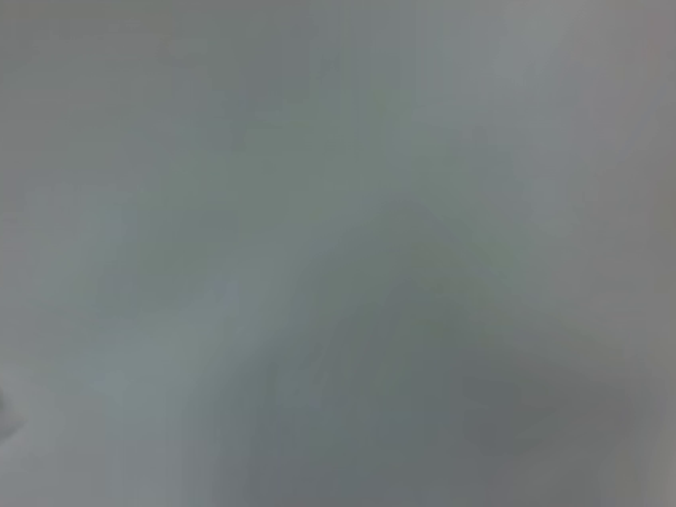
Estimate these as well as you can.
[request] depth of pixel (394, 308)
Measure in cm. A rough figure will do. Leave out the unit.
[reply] 20
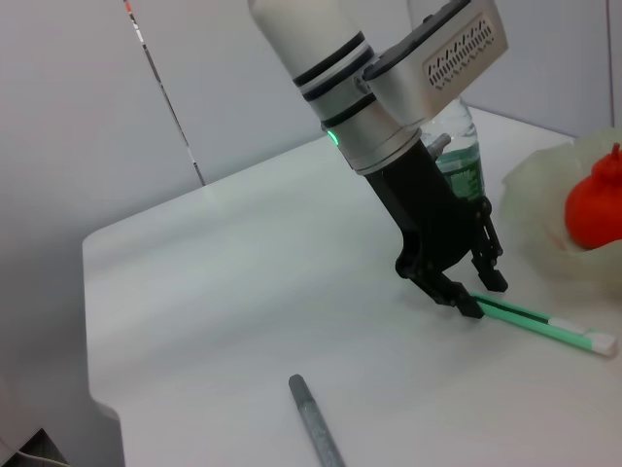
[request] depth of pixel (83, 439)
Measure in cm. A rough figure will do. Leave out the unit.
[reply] 102
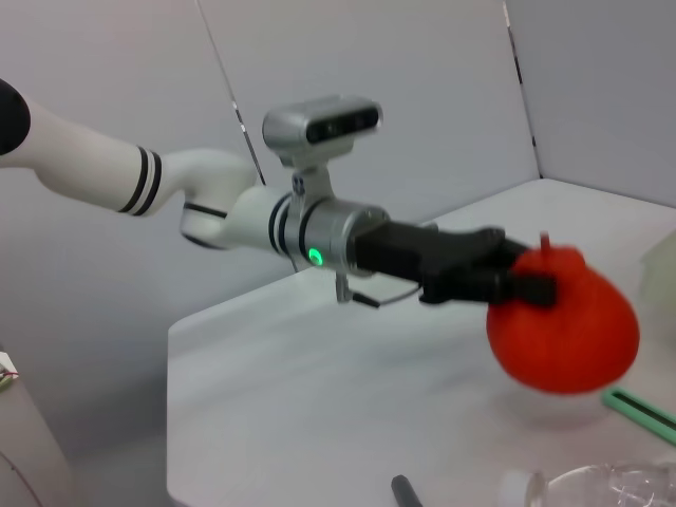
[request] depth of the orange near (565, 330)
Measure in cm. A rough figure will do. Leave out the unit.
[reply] 39
